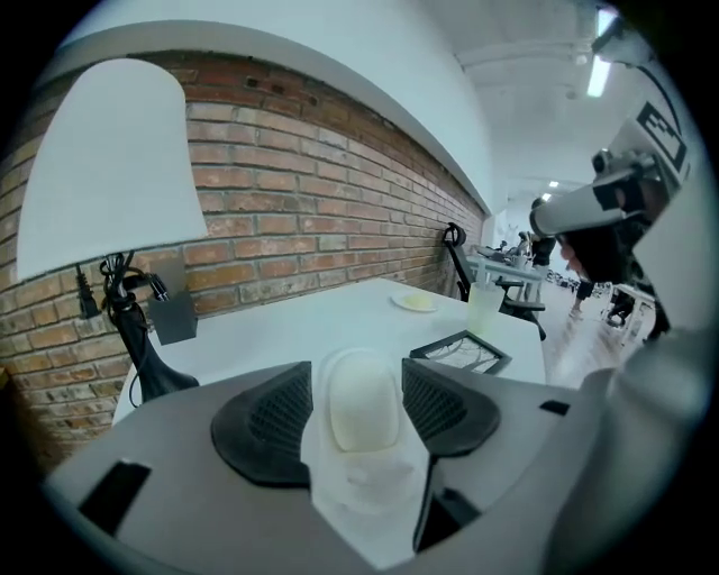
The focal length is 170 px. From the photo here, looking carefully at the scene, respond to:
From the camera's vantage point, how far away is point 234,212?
32.9 cm

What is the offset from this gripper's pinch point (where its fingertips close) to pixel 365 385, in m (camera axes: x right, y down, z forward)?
(0.002, 0.079, 0.091)

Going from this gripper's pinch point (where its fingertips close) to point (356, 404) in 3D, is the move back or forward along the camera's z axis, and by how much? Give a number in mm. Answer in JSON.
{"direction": "forward", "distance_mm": 65}

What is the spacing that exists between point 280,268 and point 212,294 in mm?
185

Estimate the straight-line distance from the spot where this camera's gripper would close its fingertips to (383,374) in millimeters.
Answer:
137

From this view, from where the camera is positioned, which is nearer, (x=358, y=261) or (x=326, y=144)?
(x=326, y=144)

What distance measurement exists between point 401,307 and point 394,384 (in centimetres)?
26.3

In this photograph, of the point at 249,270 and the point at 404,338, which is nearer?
the point at 404,338

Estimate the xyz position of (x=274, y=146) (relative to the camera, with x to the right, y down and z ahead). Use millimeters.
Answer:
(-215, -358, 340)

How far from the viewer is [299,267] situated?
480 mm

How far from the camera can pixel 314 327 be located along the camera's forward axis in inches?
13.67

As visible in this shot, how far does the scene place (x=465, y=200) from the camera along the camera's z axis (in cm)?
143.0

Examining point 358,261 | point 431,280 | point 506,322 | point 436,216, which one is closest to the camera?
point 506,322

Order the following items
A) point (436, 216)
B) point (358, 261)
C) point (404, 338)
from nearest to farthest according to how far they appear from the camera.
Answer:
point (404, 338), point (358, 261), point (436, 216)

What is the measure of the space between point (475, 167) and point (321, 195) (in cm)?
151.8

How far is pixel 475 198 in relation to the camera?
149.9cm

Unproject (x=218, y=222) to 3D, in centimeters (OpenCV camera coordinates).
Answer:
(-31.9, -14.2, 31.1)

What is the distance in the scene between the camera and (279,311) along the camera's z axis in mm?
404

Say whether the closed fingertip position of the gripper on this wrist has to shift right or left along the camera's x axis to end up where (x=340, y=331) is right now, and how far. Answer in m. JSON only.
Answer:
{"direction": "left", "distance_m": 0.043}

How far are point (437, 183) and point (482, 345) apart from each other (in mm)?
1068

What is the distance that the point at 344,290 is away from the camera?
0.57 m

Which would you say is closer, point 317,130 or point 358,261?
point 317,130

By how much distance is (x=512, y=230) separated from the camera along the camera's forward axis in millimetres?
2807

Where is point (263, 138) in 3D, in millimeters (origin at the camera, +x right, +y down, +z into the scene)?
(-238, -368, 314)

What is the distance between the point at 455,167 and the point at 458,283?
2.566ft

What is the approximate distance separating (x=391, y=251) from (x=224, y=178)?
66.4 cm

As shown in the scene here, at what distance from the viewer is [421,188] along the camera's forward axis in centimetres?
82.9
